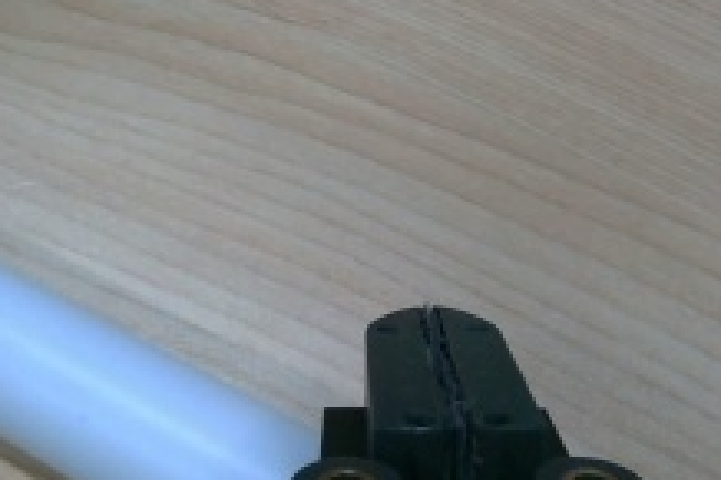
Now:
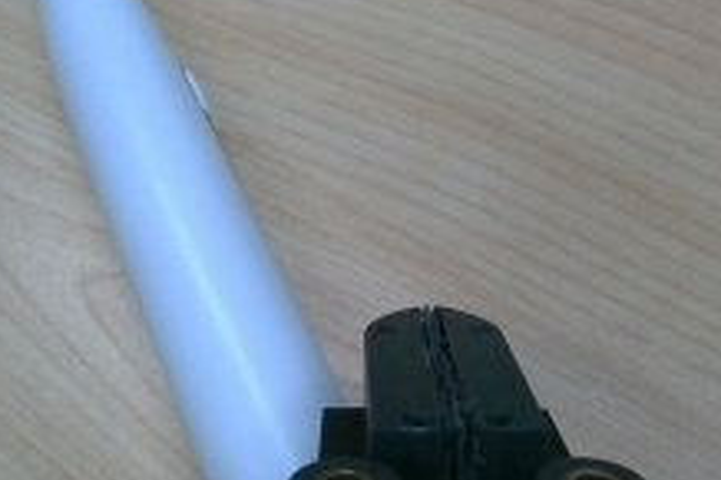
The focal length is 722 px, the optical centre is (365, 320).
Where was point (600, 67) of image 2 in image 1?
[453, 209]
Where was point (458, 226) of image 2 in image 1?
[288, 402]
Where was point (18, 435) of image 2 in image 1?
out of view
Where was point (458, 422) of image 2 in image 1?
on the gripper
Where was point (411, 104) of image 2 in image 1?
[247, 256]
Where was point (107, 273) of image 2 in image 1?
out of view
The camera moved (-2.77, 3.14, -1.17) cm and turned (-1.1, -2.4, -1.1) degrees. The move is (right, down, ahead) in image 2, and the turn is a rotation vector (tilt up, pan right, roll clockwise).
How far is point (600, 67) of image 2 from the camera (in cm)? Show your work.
In image 1: (453, 209)
Lens distortion: small
Corrected for the turn = (453, 209) rotated by (1.1, 2.4, 1.1) degrees = (486, 196)
Disparity in y = 196 - 67 = 129 px
Pixels from centre = 196 - 320 = -124 px
Depth = (focal length * move down - pixels from centre * move ahead) / disparity = (722 * 3.14 - (-124) * (-1.17)) / 129 = (2267.08 - 145.08) / 129 = 2122 / 129 = 16.4 cm
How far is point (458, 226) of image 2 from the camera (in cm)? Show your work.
In image 1: (288, 402)
Lens distortion: small
Corrected for the turn = (288, 402) rotated by (1.1, 2.4, 1.1) degrees = (317, 387)
Disparity in y = 387 - 226 = 161 px
Pixels from centre = 387 - 320 = 67 px
Depth = (focal length * move down - pixels from centre * move ahead) / disparity = (722 * 3.14 - 67 * (-1.17)) / 161 = (2267.08 - (-78.39)) / 161 = 2345.47 / 161 = 14.6 cm
